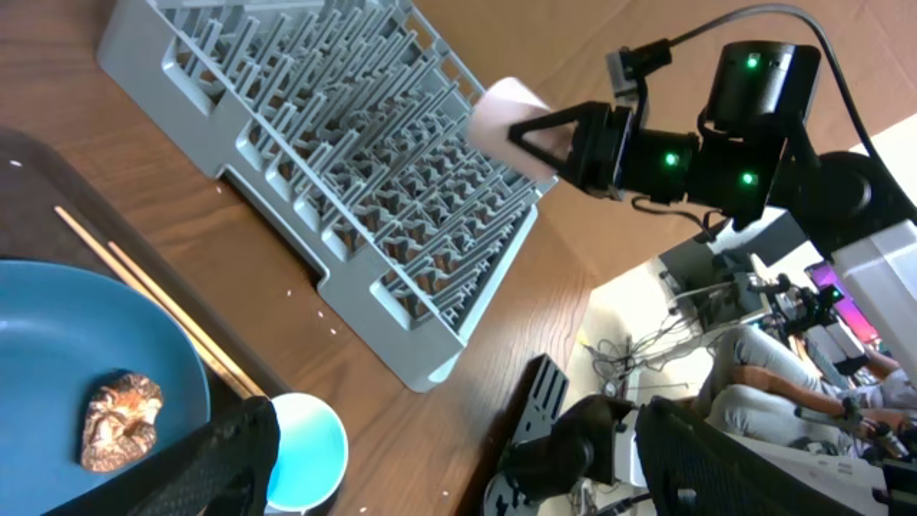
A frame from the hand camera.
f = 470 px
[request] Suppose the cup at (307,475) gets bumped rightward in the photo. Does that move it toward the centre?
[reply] yes
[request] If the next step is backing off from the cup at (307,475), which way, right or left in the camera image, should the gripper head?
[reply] right
